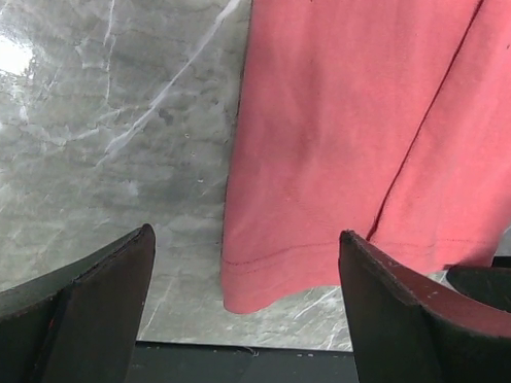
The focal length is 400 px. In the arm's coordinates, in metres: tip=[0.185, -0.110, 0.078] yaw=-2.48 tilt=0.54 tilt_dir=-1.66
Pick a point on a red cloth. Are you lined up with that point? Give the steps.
Red cloth: at (412, 68)
Spot straight below the gripper: (199, 162)
Gap right in the image ≈ 0.123 m
Gap up in the image ≈ 0.040 m
Image right, in the arm's axes = (cos(yaw), sin(yaw)) = (cos(-2.48), sin(-2.48)) = (-0.789, -0.614)
Image up, in the arm's axes = (-sin(yaw), cos(yaw)) = (0.614, -0.789)
Move = gap right × image right + gap up × image up = 0.123 × (-0.789, -0.614) + 0.040 × (0.614, -0.789) = (-0.072, -0.107) m
New position = tip + move = (0.185, -0.110) + (-0.072, -0.107) = (0.113, -0.217) m
Length of the move = √((-0.072)² + (-0.107)²) = 0.129 m
Lined up (within 0.02 m)? 0.129 ≥ 0.02, so no
